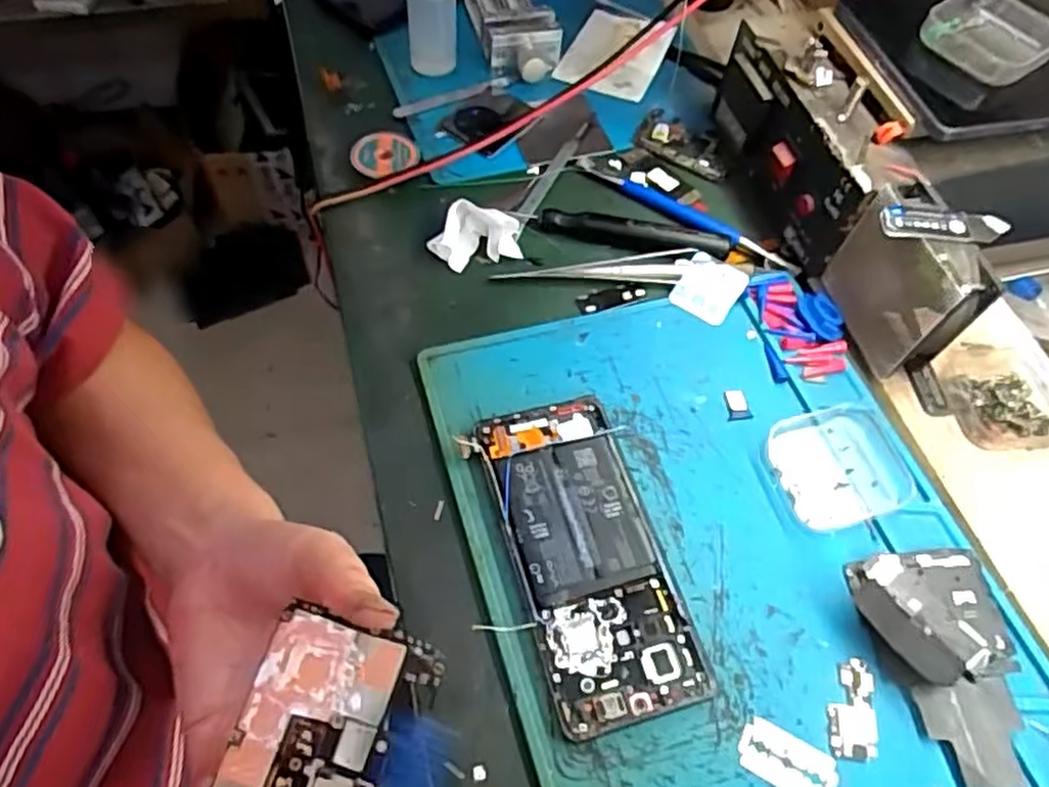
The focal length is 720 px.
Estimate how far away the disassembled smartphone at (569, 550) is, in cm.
35.9
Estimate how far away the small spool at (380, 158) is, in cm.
49.8
